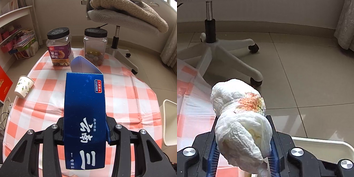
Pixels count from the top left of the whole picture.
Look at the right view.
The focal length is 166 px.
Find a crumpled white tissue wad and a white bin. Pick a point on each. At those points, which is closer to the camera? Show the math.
Crumpled white tissue wad: at (241, 120), depth: about 9.2 cm
White bin: at (338, 147), depth: about 30.5 cm
Depths: 9.2 < 30.5
Closer: crumpled white tissue wad
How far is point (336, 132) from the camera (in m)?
0.64
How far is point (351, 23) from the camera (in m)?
0.99
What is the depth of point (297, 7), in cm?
119.5
